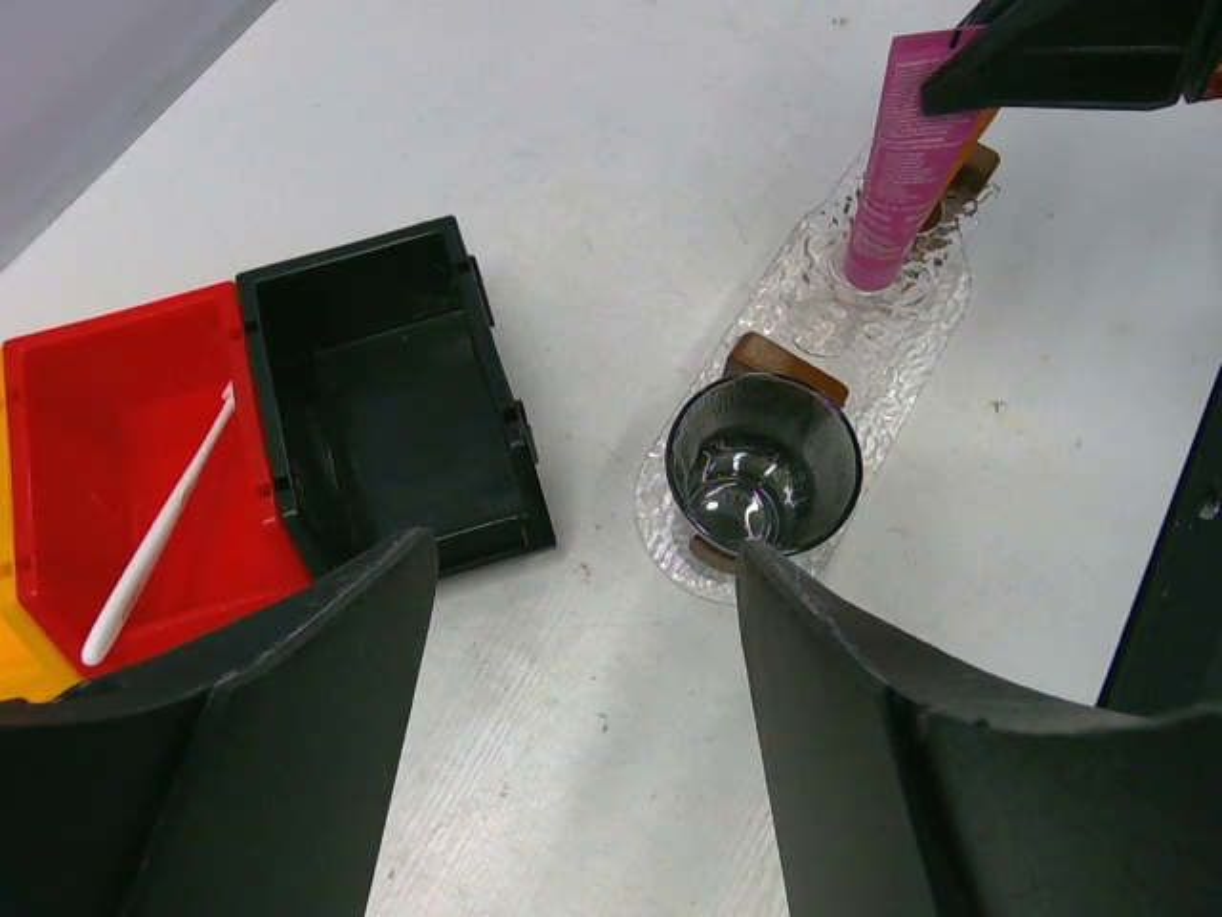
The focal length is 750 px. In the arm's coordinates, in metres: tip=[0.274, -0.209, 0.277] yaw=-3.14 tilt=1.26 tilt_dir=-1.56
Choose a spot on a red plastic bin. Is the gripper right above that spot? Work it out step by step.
Red plastic bin: at (111, 392)
Going straight down, the gripper lands at: (611, 682)
Error right in the picture ≈ -0.286 m
Error up in the picture ≈ 0.150 m
Picture right, in the arm's axes = (cos(yaw), sin(yaw)) = (cos(-3.14), sin(-3.14)) = (-1.000, -0.002)
Picture up, in the arm's axes = (-sin(yaw), cos(yaw)) = (0.002, -1.000)
Move = error right · picture right + error up · picture up = -0.286 · (-1.000, -0.002) + 0.150 · (0.002, -1.000) = (0.286, -0.149) m
Target = tip + move = (0.274, -0.209) + (0.286, -0.149) = (0.560, -0.358) m
Distance to move = √(0.286² + (-0.149)²) = 0.322 m
Lined up (within 0.02 m)? 0.322 ≥ 0.02, so no
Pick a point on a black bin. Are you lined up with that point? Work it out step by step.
Black bin: at (396, 428)
Going straight down, the gripper lands at: (611, 682)
Error right in the picture ≈ -0.130 m
Error up in the picture ≈ 0.142 m
Picture right, in the arm's axes = (cos(yaw), sin(yaw)) = (cos(-3.14), sin(-3.14)) = (-1.000, -0.002)
Picture up, in the arm's axes = (-sin(yaw), cos(yaw)) = (0.002, -1.000)
Move = error right · picture right + error up · picture up = -0.130 · (-1.000, -0.002) + 0.142 · (0.002, -1.000) = (0.130, -0.142) m
Target = tip + move = (0.274, -0.209) + (0.130, -0.142) = (0.404, -0.351) m
Distance to move = √(0.130² + (-0.142)²) = 0.193 m
Lined up (within 0.02 m)? 0.193 ≥ 0.02, so no
